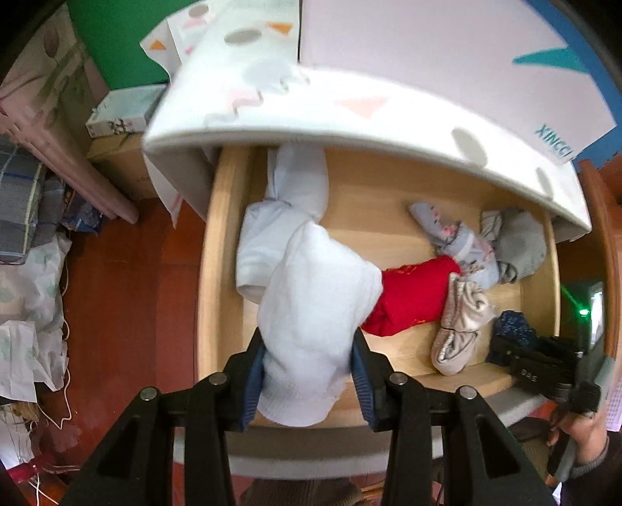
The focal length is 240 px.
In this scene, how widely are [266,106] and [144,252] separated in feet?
2.00

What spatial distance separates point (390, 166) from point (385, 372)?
0.909 feet

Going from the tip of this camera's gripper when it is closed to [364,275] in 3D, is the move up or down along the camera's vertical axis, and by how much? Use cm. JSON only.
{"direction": "up", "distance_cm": 3.1}

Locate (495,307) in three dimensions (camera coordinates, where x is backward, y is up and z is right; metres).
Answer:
(-0.262, -0.057, 0.269)

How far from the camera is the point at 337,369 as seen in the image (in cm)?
10.2

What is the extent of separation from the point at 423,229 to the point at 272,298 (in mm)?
237

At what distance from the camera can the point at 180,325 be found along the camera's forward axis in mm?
531

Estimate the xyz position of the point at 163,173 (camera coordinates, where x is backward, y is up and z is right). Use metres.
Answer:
(-0.152, 0.073, -0.113)

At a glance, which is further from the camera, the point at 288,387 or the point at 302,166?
the point at 302,166

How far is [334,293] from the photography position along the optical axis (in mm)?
104

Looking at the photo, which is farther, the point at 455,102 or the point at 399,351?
the point at 399,351

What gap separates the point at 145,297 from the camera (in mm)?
533

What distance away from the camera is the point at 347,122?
0.12m

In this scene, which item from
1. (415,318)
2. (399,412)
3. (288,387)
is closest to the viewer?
(399,412)

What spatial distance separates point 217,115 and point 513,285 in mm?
427

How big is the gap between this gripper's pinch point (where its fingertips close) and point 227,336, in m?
0.09

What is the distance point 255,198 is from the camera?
0.782 feet

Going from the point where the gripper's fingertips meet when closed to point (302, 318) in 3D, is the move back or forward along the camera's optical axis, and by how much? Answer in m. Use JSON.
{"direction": "back", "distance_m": 0.032}

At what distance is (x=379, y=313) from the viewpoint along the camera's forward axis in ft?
0.65

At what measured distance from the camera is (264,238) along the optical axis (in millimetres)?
197

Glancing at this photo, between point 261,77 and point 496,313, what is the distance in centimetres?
38.8

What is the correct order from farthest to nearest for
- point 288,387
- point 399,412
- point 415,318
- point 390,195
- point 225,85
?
point 390,195
point 415,318
point 225,85
point 288,387
point 399,412

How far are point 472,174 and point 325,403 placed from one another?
0.18 metres

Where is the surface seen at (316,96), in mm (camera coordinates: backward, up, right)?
(-125, 109, 5)

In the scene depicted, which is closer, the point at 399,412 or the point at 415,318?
the point at 399,412

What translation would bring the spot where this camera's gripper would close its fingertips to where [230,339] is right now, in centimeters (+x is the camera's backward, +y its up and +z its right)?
(-6.4, -2.8, -6.7)

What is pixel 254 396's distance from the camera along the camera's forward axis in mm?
82
